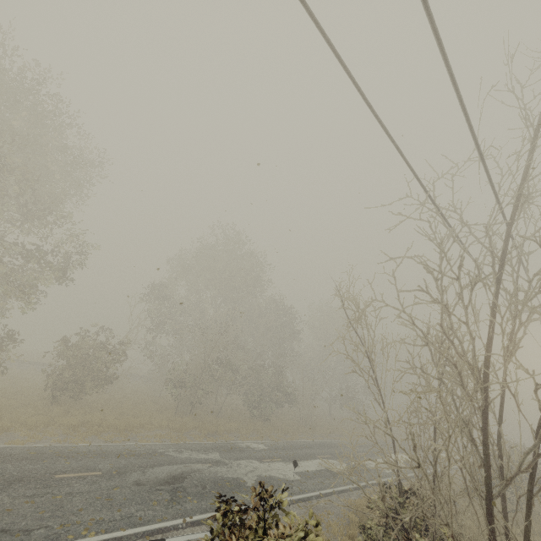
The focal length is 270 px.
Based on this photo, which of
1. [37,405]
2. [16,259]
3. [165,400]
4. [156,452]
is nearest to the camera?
[156,452]

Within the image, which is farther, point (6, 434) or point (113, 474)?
point (6, 434)

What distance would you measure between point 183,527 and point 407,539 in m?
6.60

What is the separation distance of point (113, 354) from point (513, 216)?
24.4m

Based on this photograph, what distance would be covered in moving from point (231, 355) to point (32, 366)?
22.4 m

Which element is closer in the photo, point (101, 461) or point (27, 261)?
point (101, 461)

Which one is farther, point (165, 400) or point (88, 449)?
point (165, 400)

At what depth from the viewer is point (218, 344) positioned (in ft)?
80.5

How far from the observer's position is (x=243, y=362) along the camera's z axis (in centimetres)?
2920

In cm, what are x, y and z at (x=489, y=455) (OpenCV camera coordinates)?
(508, 429, 629)

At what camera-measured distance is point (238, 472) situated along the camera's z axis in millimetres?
13203

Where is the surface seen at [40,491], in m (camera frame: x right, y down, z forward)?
(-7.24, 6.98, 8.54)

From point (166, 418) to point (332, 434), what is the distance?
686 inches

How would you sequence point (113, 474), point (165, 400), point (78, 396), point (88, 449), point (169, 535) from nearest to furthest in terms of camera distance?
point (169, 535)
point (113, 474)
point (88, 449)
point (78, 396)
point (165, 400)

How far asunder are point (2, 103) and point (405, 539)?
23.9m

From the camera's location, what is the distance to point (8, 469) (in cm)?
938

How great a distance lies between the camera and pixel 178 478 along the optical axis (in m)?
11.3

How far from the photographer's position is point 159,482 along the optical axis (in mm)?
10648

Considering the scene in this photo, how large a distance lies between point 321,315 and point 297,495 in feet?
102

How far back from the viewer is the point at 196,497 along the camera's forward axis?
33.5 ft

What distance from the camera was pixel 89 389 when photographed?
19672mm

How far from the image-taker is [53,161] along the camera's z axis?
16.1 meters

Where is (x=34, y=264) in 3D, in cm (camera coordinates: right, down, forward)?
(-1240, -33, 1420)
